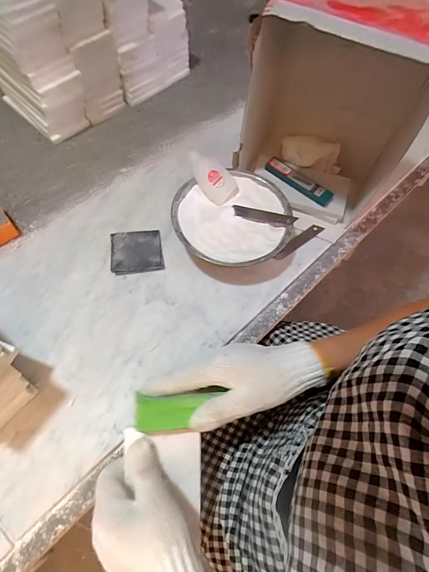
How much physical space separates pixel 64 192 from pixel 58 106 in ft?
0.459

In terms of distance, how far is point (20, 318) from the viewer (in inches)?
16.91

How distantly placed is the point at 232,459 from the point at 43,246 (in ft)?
1.310

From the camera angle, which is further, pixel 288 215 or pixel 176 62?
pixel 176 62

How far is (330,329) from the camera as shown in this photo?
0.485 meters

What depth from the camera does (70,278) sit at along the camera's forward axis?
463 millimetres

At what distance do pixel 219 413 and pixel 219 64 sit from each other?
72.2 cm

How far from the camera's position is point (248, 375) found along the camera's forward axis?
299 millimetres

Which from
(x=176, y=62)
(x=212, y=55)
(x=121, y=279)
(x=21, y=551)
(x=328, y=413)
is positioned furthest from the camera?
(x=212, y=55)

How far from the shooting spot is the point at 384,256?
1.467 metres

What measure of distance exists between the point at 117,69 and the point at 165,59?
0.329ft

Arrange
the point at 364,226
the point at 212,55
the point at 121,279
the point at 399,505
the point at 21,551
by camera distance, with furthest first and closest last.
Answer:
the point at 212,55 > the point at 364,226 > the point at 121,279 > the point at 21,551 > the point at 399,505

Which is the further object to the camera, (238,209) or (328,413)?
(238,209)

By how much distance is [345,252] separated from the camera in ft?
1.744

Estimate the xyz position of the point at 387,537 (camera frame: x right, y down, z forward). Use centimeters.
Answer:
(9.1, 13.2, 15.8)

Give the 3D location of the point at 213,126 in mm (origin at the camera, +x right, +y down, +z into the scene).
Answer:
(-1, -290, 643)

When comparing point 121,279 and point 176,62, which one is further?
point 176,62

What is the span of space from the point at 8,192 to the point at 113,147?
0.187m

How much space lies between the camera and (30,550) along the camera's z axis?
0.313 metres

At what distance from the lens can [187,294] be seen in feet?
1.501

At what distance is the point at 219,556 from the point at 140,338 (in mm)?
273

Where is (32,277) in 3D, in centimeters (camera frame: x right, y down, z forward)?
(-25.5, -0.9, 46.3)

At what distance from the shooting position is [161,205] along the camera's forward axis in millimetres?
534
